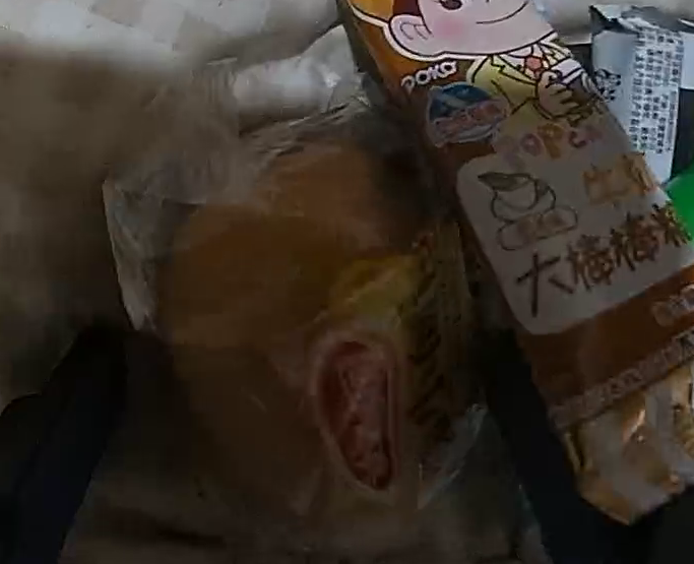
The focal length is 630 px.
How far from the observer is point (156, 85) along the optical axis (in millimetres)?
88

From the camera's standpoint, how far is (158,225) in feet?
0.28

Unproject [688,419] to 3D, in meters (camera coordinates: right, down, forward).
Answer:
(0.045, 0.020, 0.073)

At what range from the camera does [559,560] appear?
0.253 ft

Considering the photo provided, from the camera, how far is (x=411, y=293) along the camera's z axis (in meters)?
0.09

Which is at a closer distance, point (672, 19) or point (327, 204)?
point (327, 204)

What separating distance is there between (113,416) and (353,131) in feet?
0.20

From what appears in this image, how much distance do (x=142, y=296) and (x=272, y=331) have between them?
2.1cm

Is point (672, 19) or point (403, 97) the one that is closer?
point (403, 97)

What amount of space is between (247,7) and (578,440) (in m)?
0.09

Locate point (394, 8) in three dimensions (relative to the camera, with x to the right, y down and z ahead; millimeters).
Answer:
(9, -47, 101)

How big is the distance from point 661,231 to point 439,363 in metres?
0.04

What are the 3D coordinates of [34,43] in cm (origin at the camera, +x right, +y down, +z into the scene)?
(-4.4, -3.2, 7.5)

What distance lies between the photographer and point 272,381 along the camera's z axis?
8.5 centimetres

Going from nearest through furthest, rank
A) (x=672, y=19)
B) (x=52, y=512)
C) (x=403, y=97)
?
(x=52, y=512), (x=403, y=97), (x=672, y=19)

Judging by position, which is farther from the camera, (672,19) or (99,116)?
(672,19)

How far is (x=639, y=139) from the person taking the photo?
120mm

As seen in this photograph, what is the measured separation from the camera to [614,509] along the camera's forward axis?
7.3 cm

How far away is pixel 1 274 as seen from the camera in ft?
0.28

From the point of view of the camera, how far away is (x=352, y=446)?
0.285ft

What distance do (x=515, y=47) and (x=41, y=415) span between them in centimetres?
9.4

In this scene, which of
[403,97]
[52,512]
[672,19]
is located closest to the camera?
[52,512]

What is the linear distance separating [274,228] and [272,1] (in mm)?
49
